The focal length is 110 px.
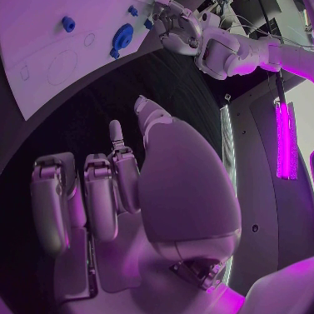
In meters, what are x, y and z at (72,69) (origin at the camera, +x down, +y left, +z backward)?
(-0.131, 0.162, -0.147)

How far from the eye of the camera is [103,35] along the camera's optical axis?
150mm

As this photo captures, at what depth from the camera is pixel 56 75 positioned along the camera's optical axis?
0.122 meters

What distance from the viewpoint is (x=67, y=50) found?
10.5 centimetres

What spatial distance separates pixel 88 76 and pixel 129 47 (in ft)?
0.498

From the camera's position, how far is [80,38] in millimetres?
111

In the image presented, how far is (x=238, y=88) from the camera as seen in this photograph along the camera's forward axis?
2119mm

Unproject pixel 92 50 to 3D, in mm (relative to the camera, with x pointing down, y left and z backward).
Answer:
(-168, 128, -157)

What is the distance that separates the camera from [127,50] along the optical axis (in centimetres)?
28.1

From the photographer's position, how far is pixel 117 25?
156 millimetres

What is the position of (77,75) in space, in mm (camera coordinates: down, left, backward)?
(-138, 169, -175)

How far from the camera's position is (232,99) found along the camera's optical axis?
227.7 cm

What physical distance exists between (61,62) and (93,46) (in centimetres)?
7.3

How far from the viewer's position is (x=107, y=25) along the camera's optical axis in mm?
136
